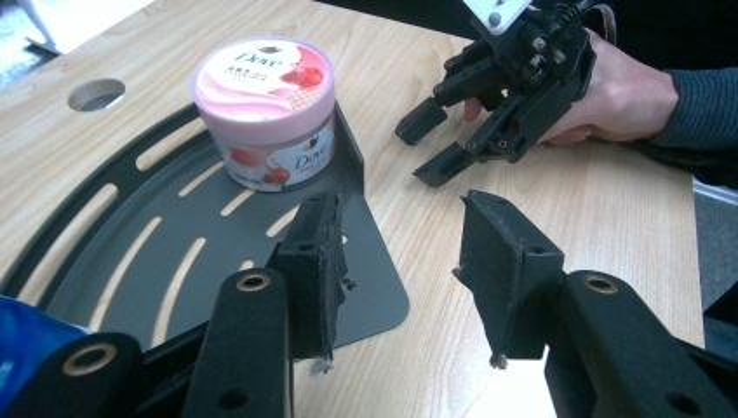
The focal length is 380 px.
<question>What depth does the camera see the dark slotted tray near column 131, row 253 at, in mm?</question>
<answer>Around 256 millimetres.</answer>
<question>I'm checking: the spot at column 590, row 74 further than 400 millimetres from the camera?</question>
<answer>Nope.</answer>
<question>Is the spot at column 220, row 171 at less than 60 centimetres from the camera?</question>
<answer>Yep.</answer>
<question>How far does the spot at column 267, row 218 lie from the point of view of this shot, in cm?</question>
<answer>About 27.4 centimetres.</answer>
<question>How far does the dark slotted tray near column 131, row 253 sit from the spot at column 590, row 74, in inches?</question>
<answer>Approximately 12.7 inches.</answer>
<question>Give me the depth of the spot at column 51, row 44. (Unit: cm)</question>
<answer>136.1 centimetres, roughly.</answer>
